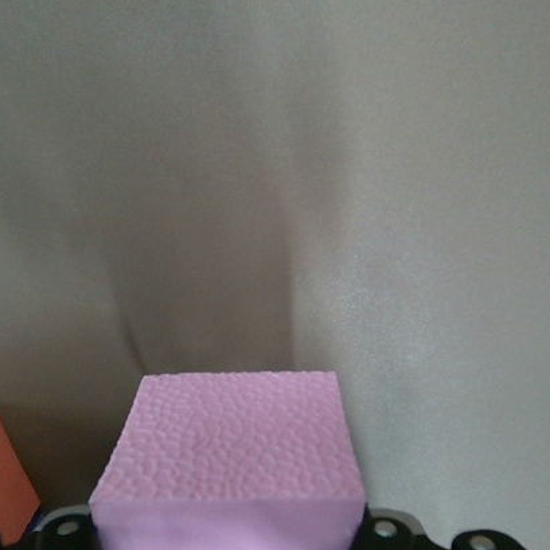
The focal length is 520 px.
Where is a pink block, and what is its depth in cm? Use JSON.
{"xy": [227, 502], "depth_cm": 10.9}
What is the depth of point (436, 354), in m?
0.23
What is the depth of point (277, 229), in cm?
20.5
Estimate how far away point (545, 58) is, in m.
0.18
